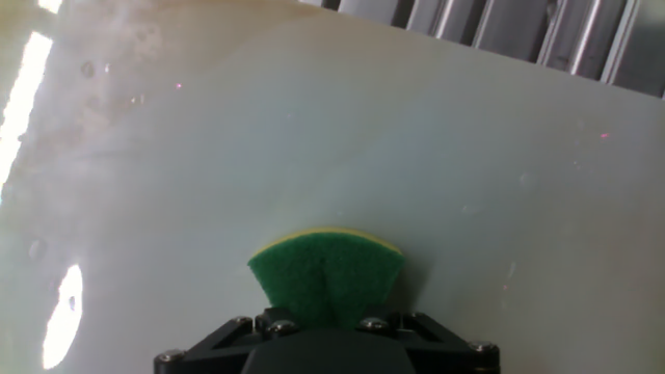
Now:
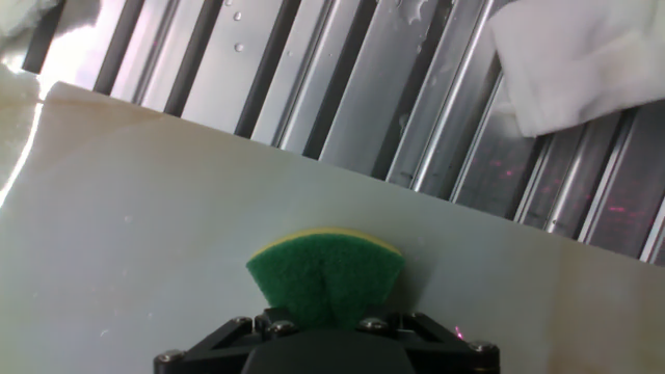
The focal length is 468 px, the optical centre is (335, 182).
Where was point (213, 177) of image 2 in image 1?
[372, 70]
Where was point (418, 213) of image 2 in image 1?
[575, 96]
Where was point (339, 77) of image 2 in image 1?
out of view
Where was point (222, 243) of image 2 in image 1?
[383, 136]
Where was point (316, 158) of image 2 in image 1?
[471, 47]
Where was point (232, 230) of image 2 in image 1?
[392, 122]
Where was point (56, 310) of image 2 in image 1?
[224, 209]
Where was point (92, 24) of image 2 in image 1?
out of view
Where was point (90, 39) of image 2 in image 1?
out of view
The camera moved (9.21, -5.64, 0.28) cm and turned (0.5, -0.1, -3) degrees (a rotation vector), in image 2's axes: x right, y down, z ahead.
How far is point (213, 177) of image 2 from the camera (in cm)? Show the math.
In image 1: (372, 70)
Lens distortion: small
Corrected for the turn = (372, 70) rotated by (-0.5, 0.1, 3) degrees = (378, 76)
Shift in x = 378 - 213 = 165 px
Pixels from centre = 378 - 335 = 43 px
Depth = (focal length * move right - pixels from centre * move ahead) / shift = (468 * 9.21 - 43 * 0.28) / 165 = (4310.28 - 12.04) / 165 = 4298.24 / 165 = 26.0 cm
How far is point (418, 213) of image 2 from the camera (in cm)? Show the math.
In image 1: (575, 96)
Lens distortion: small
Corrected for the turn = (575, 96) rotated by (-0.5, 0.1, 3) degrees = (580, 113)
Shift in x = 580 - 418 = 162 px
Pixels from centre = 580 - 335 = 245 px
Depth = (focal length * move right - pixels from centre * move ahead) / shift = (468 * 9.21 - 245 * 0.28) / 162 = (4310.28 - 68.6) / 162 = 4241.68 / 162 = 26.2 cm
